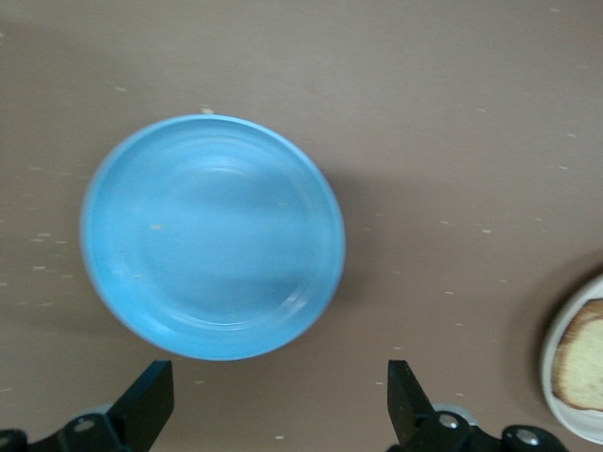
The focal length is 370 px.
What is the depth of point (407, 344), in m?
0.345
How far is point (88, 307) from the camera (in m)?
0.318
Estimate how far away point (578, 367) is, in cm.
33.8
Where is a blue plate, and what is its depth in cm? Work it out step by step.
Position in the image: (212, 236)
Endpoints: (80, 237), (344, 237)
Span in the image = 344 - 80 = 264 px
True span ≈ 20.2 cm
Depth = focal length × true span / span in the image = 370 × 20.2 / 264 = 28.3 cm
